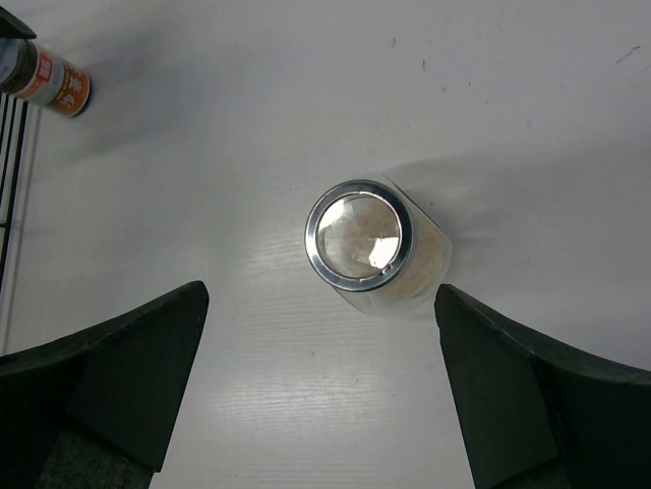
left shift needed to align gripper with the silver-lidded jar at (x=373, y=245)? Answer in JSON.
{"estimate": false}

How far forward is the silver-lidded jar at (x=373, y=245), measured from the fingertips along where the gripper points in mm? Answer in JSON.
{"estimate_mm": 70}

